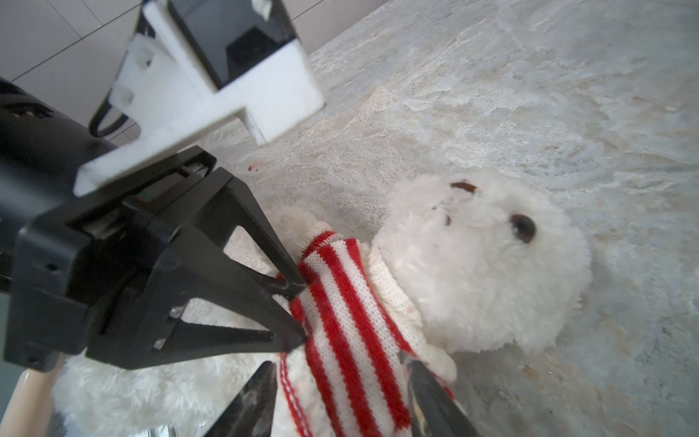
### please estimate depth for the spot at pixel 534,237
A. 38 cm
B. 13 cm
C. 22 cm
B.

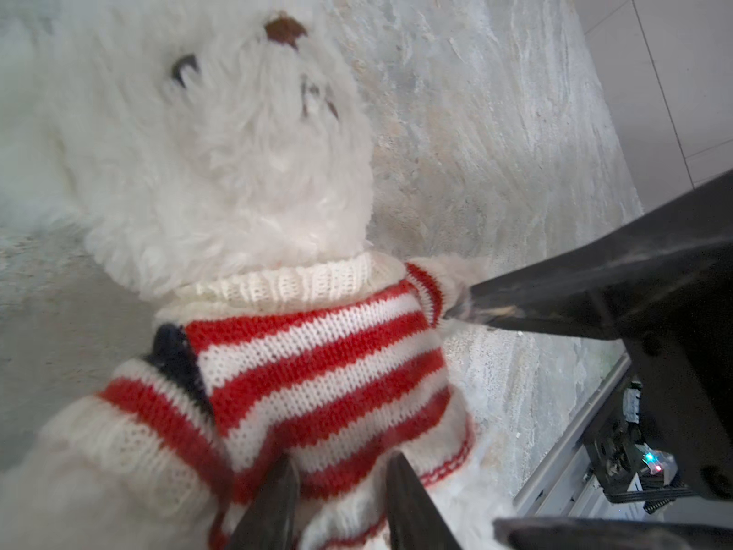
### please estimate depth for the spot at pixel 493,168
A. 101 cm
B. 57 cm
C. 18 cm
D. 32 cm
D.

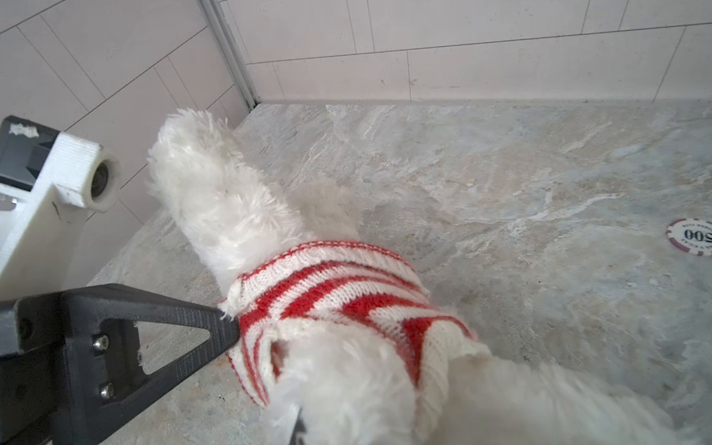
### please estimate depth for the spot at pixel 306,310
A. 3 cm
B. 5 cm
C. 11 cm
C.

